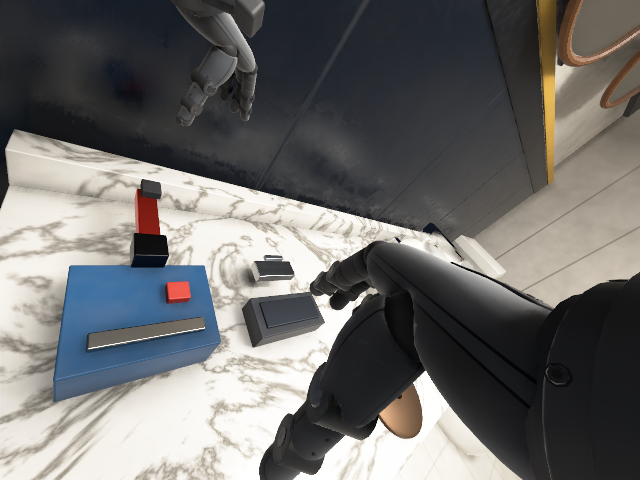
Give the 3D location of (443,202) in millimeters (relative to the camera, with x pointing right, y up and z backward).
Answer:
(656, 199, -1243)

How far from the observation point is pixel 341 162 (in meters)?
0.697

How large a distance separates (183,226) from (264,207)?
182 mm

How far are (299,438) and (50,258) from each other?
39.3 cm

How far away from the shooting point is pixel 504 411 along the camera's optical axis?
0.048m

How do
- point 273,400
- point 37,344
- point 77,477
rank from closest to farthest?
1. point 77,477
2. point 37,344
3. point 273,400

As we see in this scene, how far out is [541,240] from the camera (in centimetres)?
183.7

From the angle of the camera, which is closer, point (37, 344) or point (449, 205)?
point (37, 344)

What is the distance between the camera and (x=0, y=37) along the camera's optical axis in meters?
0.287

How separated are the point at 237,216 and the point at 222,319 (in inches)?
10.17

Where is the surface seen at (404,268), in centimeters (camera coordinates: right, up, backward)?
(3.4, -1.1, -9.3)

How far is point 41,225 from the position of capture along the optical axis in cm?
31.5

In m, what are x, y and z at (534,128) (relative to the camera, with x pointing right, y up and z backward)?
(0.952, 0.495, -1.039)

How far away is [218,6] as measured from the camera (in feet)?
0.674

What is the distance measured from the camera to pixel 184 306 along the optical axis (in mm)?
295

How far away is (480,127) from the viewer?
86.5 cm

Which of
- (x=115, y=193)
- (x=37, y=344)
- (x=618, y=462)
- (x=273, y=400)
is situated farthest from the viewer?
(x=115, y=193)

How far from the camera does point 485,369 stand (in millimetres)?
51

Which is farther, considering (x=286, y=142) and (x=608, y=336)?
(x=286, y=142)

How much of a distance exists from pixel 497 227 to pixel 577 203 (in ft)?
1.628

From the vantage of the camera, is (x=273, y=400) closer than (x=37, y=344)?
No

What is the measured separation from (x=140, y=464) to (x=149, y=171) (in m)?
0.407

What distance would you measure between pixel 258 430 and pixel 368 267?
1.036ft
